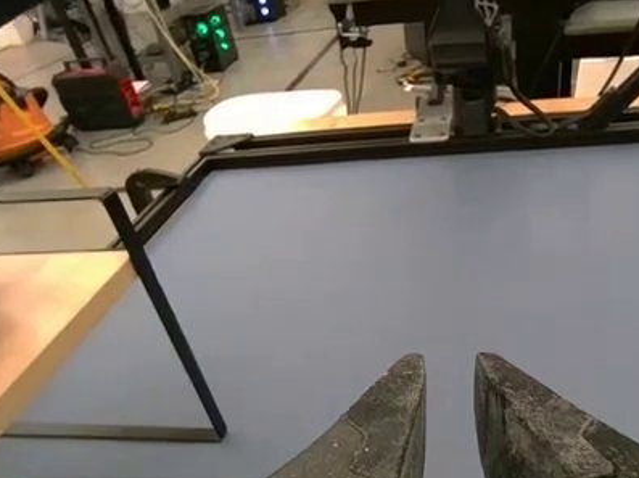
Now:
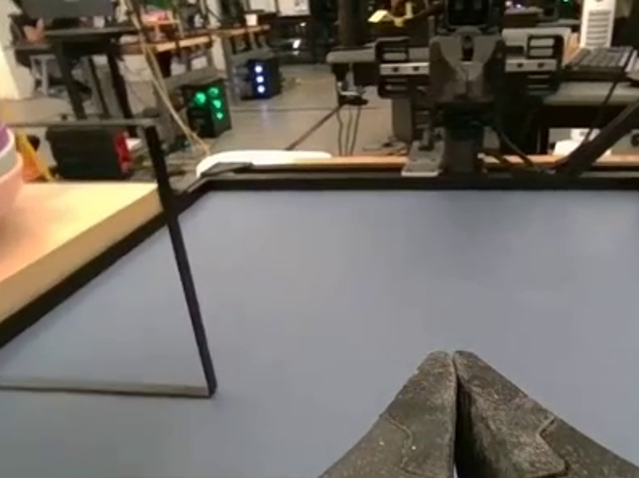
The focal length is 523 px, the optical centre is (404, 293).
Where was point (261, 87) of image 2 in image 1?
[265, 9]
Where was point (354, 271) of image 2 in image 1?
[362, 269]
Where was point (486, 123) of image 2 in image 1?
[497, 82]
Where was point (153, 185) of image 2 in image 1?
[125, 253]
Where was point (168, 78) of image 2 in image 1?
[166, 9]
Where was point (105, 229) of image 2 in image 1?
[74, 327]
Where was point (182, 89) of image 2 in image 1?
[183, 20]
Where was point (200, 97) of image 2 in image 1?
[202, 28]
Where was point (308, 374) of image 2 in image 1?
[317, 406]
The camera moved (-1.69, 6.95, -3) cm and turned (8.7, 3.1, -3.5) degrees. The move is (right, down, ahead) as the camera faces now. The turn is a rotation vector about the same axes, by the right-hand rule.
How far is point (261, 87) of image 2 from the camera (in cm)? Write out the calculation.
In image 1: (265, 9)
Lens distortion: small
Corrected for the turn = (265, 9) rotated by (-8.7, -3.1, 3.5) degrees = (259, 93)
Disparity in y = 93 - 87 = 6 px, too small to triangulate
Depth by eye: about 551.3 cm
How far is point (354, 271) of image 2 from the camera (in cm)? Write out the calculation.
In image 1: (362, 269)
Lens distortion: small
Corrected for the turn = (362, 269) rotated by (-8.7, -3.1, 3.5) degrees = (332, 345)
Disparity in y = 345 - 271 = 74 px
Pixels from centre = 345 - 293 = 52 px
Depth = (focal length * move down - pixels from centre * move ahead) / disparity = (523 * 6.95 - 52 * (-3)) / 74 = (3634.85 - (-156)) / 74 = 3790.85 / 74 = 51.2 cm
